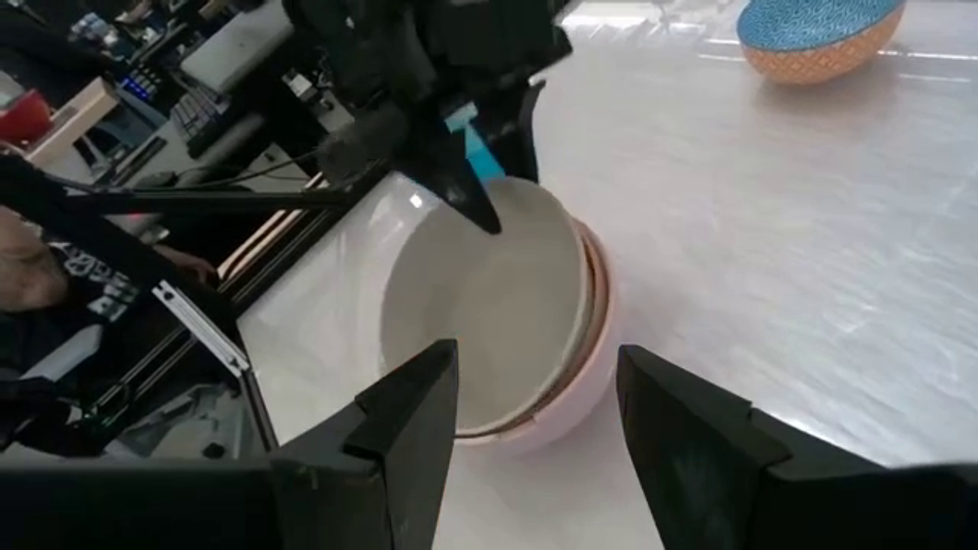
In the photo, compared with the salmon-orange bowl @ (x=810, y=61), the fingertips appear lower.
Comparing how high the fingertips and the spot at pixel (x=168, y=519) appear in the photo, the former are higher.
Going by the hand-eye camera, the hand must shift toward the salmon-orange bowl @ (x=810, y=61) up.
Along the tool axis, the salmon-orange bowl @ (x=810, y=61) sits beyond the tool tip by 32 centimetres.
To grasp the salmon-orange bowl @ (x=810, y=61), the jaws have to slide right.
